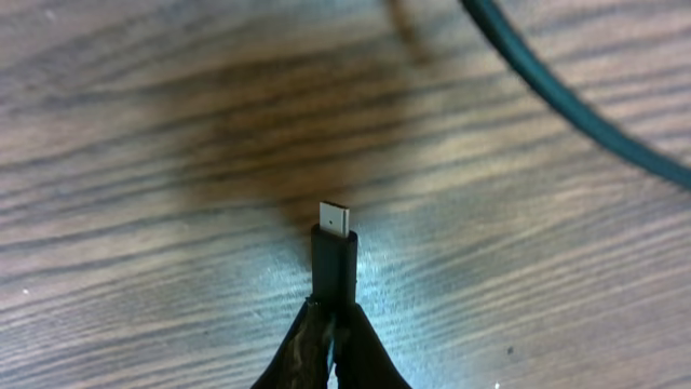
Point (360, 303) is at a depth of 11.8 cm.
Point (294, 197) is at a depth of 10.2 cm.
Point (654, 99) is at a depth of 10.0 cm.
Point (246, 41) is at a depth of 8.5 cm.
